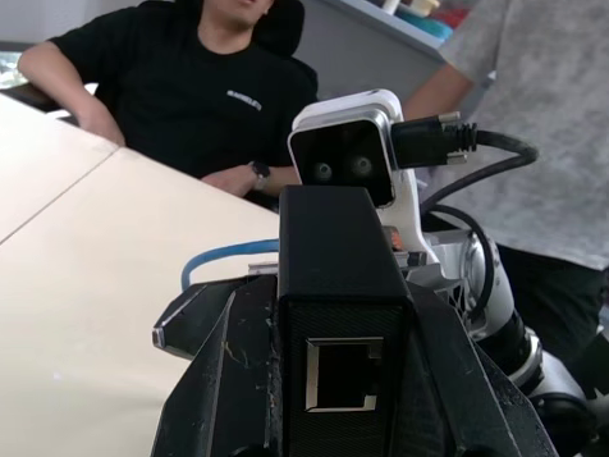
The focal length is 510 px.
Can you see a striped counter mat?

no

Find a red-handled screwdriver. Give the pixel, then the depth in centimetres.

not in this picture

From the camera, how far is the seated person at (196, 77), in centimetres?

109.1 centimetres

